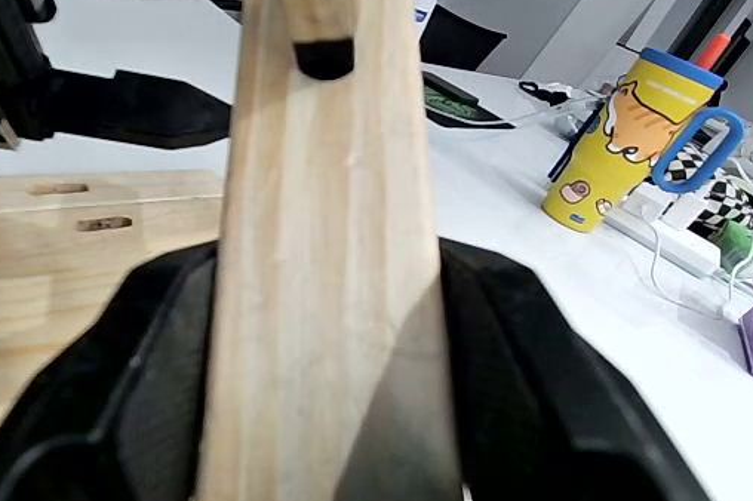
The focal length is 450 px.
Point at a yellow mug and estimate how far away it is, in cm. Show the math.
Pixel: (654, 114)
Edge pixels: (594, 118), (695, 188)
Apparent span = sqrt((695 - 594)**2 + (188 - 118)**2) = 123 px
Physical span ~ 13.3 cm
Depth = focal length * physical span / apparent span = 450 * 13.3 / 123 = 48.7 cm
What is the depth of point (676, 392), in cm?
34.6
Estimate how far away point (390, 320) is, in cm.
7.6
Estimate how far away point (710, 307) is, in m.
0.510
